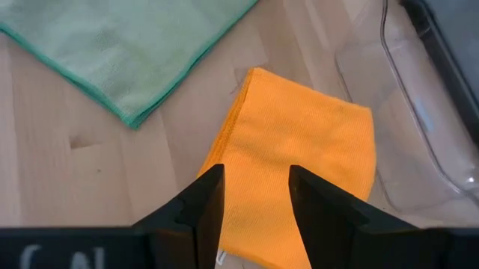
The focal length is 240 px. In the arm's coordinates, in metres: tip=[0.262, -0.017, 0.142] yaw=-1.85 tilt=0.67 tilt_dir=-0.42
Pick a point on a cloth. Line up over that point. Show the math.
Cloth: pixel (292, 126)
Spot straight below the gripper: (234, 191)
Offset right in the picture ≈ 0.057 m
Offset up in the picture ≈ 0.064 m
Picture right, in the arm's axes = (cos(yaw), sin(yaw)) = (cos(-1.85), sin(-1.85)) = (-0.276, -0.961)
Picture up, in the arm's axes = (-sin(yaw), cos(yaw)) = (0.961, -0.276)
Move = offset right · picture right + offset up · picture up = 0.057 · (-0.276, -0.961) + 0.064 · (0.961, -0.276) = (0.046, -0.072) m
Goal = tip + move = (0.262, -0.017) + (0.046, -0.072) = (0.308, -0.089) m
Distance to move = √(0.046² + (-0.072)²) = 0.085 m
Already lined up (within 0.02 m)? 0.085 ≥ 0.02, so no
